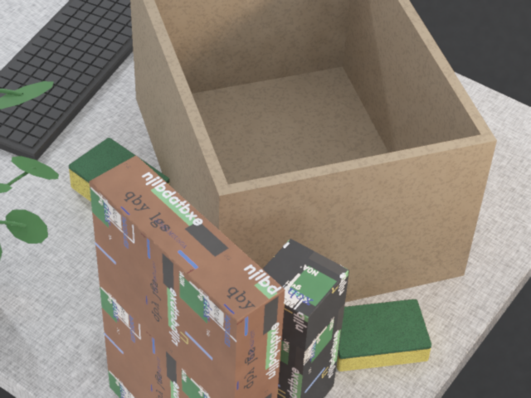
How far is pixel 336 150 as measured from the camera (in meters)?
1.55

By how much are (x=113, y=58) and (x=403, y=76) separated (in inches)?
16.61

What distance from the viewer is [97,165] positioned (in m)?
1.47

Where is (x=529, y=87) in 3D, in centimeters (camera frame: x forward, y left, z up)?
(304.9, -66.5, 28.1)

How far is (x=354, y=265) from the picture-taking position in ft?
4.40

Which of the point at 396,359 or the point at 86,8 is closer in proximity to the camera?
the point at 396,359

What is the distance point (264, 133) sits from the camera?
1.57 m

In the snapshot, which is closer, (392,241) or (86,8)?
(392,241)

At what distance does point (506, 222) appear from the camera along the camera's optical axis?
1481 millimetres

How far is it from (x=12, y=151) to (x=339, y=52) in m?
0.46

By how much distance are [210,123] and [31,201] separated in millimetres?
258

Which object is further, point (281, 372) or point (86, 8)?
point (86, 8)

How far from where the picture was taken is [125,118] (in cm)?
158.4

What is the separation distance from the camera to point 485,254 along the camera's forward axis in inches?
56.82

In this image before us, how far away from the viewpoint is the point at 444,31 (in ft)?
10.46

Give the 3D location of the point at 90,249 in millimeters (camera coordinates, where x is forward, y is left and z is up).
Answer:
(1427, 207, -59)
